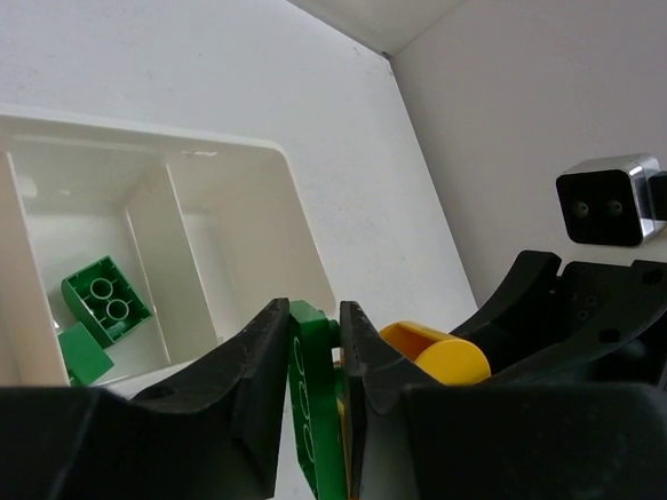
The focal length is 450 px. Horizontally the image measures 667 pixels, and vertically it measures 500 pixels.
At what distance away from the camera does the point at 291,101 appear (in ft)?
1.779

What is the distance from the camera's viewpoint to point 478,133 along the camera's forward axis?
2.492 ft

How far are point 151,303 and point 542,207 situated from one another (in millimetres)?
601

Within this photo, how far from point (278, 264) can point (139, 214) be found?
106mm

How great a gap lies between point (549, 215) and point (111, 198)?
2.020 ft

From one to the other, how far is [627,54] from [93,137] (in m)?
0.693

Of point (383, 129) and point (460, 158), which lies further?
point (460, 158)

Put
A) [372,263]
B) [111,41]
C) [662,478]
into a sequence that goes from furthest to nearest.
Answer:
[372,263] > [111,41] > [662,478]

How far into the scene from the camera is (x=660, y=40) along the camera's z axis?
1.956ft

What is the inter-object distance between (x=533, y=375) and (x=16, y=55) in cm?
37.9

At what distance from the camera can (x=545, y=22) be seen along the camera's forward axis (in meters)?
0.691

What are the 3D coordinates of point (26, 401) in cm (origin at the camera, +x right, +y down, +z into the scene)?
(-2.3, 1.1, 3.3)

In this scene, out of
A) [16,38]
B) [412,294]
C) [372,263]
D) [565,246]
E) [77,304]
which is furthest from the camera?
[565,246]

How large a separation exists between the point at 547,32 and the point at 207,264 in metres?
0.643

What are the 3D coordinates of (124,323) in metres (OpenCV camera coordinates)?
(-0.132, 0.046, 0.280)

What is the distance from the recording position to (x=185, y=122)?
16.01 inches

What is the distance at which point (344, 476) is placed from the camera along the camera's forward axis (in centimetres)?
14.2

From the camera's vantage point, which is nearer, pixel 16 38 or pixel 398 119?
pixel 16 38

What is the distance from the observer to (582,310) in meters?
0.205

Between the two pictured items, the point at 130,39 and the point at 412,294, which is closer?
the point at 130,39

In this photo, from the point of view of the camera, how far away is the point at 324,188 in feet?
1.728

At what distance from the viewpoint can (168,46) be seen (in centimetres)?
42.7

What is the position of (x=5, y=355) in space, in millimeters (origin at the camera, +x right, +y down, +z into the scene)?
(-179, 58, 243)
